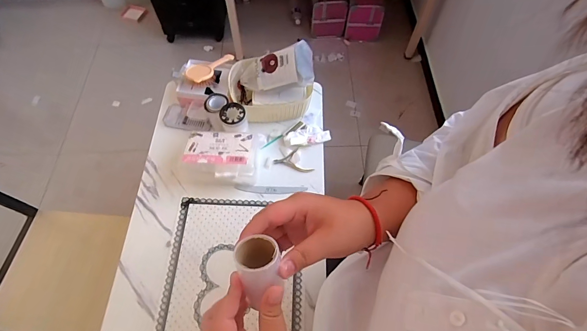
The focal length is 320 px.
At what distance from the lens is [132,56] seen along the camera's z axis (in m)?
1.951

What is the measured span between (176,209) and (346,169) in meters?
1.092

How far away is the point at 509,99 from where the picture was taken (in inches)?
13.12

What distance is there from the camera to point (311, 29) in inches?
80.38

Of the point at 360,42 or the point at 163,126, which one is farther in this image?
the point at 360,42

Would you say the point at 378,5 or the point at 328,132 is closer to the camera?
the point at 328,132

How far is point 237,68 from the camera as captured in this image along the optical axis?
0.824 metres

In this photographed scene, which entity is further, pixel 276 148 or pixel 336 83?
pixel 336 83

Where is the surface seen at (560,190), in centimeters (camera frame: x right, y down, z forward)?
(18.3, 1.7, 22.2)

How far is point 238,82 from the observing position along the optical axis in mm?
837

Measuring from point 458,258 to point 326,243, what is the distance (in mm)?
122

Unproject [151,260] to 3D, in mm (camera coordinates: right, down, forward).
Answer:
(-305, 203, 691)

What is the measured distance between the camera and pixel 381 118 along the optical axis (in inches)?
70.81

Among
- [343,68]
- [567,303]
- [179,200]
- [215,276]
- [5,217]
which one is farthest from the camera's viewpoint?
[343,68]

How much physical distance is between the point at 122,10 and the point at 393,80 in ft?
5.961

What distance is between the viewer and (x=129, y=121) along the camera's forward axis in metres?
1.780

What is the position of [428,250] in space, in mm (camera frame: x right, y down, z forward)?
(109, 69, 261)

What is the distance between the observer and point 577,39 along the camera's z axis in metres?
1.615

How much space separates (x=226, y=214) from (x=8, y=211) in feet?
2.601

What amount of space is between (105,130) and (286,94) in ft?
4.414

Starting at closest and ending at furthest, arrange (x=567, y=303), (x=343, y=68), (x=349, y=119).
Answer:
1. (x=567, y=303)
2. (x=349, y=119)
3. (x=343, y=68)

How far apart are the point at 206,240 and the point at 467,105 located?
2.063 m

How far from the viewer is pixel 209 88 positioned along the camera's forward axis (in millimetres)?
848
